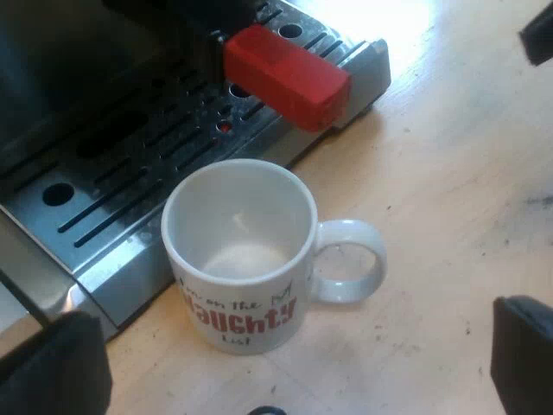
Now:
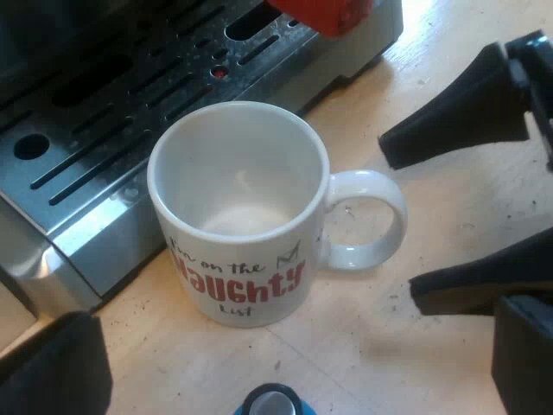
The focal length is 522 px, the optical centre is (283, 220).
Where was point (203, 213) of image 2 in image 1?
[208, 252]
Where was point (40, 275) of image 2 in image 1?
[65, 309]
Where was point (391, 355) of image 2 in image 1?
[374, 381]
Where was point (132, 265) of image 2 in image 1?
[145, 299]
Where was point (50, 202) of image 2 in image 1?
[75, 245]
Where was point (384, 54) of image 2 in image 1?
[373, 104]
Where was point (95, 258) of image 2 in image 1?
[113, 294]
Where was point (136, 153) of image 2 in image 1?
[151, 200]
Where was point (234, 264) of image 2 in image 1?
[235, 302]
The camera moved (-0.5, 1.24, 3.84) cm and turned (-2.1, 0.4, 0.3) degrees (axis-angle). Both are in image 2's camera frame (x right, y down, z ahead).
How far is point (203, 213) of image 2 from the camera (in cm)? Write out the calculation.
Match in image 1: (208, 252)
Lens distortion: small
With the camera's turn undone = (208, 252) rotated by (2.1, -0.4, -0.3) degrees = (205, 233)
Shift in y = 233 - 213 = 20 px
Pixels from centre = 233 - 220 = 13 px
Depth = (focal length · move down - pixels from centre · move ahead) / shift = (522 · 1.24 - 13 · 3.84) / 20 = (647.28 - 49.92) / 20 = 597.36 / 20 = 29.9 cm
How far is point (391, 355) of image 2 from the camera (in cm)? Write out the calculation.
Match in image 1: (374, 381)
Lens distortion: small
With the camera's turn undone = (374, 381) rotated by (2.1, -0.4, -0.3) degrees = (370, 360)
Shift in x = 370 - 391 = -21 px
Pixels from centre = 370 - 283 = 87 px
Depth = (focal length · move right - pixels from centre · move ahead) / shift = (522 · (-0.5) - 87 · 3.84) / (-21) = (-261 - 334.08) / (-21) = -595.08 / (-21) = 28.3 cm
